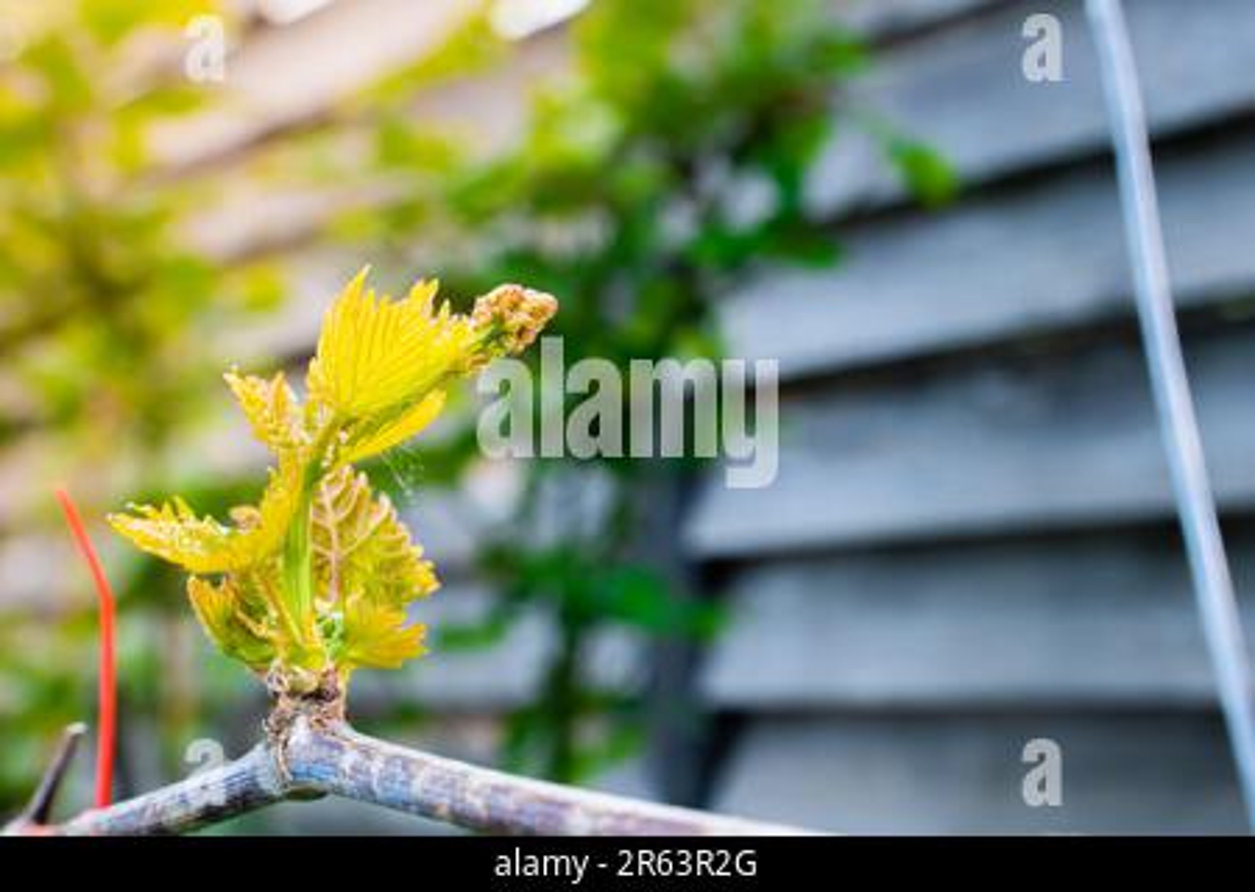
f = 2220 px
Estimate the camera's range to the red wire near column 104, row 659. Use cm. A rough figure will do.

34 centimetres

